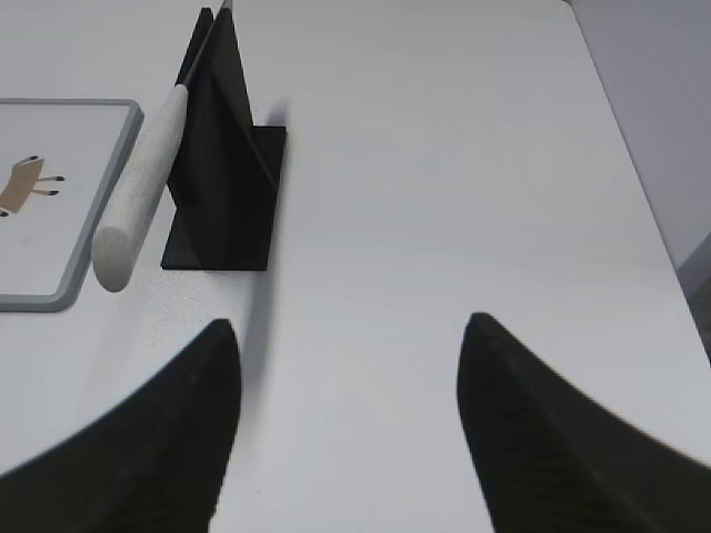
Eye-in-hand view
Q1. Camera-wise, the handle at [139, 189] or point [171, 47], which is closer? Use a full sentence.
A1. Of the two, the handle at [139, 189] and point [171, 47], the one nearest the camera is the handle at [139, 189].

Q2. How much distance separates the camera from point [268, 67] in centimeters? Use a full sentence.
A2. In camera coordinates, point [268, 67] has a depth of 54.7 cm.

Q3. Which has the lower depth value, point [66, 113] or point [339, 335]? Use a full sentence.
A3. When point [66, 113] and point [339, 335] are compared by distance to the camera, the closer is point [339, 335].

